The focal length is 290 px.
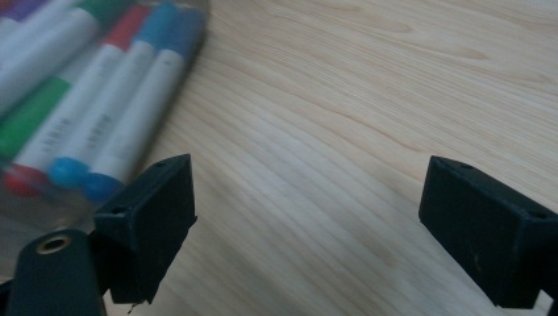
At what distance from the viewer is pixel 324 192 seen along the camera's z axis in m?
0.13

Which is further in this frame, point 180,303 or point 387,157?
point 387,157

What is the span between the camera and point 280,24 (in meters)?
0.20

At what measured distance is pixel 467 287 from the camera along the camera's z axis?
0.11m

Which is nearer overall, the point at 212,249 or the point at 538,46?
the point at 212,249

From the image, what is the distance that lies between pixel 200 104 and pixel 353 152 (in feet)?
0.29

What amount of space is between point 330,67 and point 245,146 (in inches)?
3.05

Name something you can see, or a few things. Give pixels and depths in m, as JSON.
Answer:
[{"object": "markers", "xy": [99, 112], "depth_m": 0.132}]

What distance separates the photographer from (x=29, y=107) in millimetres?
133

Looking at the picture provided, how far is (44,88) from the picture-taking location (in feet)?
0.46

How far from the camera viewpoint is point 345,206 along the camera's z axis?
126mm

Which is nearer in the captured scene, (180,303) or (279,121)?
(180,303)

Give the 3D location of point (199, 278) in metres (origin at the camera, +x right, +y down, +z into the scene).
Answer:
(-0.030, 0.047, 0.110)

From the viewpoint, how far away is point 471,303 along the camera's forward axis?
0.339 feet

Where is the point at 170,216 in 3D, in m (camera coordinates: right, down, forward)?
(-0.030, 0.016, 0.079)

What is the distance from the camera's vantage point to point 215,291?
0.351 feet

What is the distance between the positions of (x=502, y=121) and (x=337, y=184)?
3.89 inches
